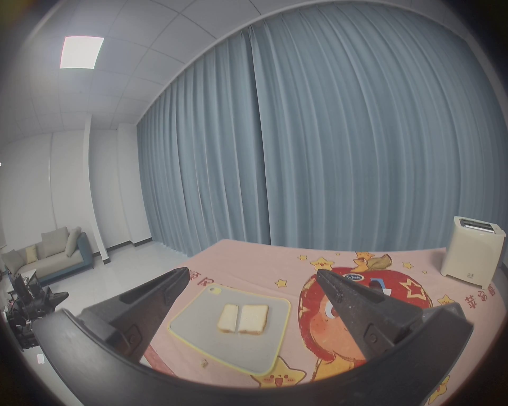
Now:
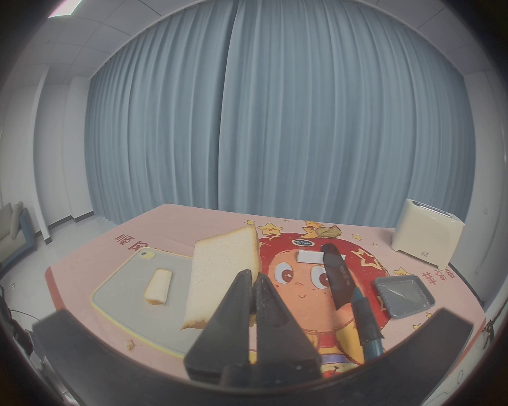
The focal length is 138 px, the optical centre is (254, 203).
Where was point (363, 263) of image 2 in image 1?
[409, 295]
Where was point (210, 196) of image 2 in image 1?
[262, 226]
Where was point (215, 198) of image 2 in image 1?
[267, 228]
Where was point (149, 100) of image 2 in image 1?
[196, 142]
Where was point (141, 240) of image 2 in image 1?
[208, 276]
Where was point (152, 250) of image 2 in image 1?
[219, 286]
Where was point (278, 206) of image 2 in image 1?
[329, 232]
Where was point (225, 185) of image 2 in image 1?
[275, 215]
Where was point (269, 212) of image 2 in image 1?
[321, 239]
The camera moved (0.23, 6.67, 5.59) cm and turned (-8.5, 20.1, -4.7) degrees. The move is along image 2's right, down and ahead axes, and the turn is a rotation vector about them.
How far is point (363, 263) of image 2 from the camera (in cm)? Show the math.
Same point in image 1: (409, 295)
Lens distortion: too large to triangulate
Estimated depth ~ 27.6 cm
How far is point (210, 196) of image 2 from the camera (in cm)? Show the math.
Same point in image 1: (262, 226)
Lens distortion: small
With the camera's turn undone = (262, 226) rotated by (8.5, -20.1, 4.7) degrees = (211, 204)
Disparity in y = 204 - 196 = 8 px, too small to triangulate
Estimated depth ~ 103.7 cm
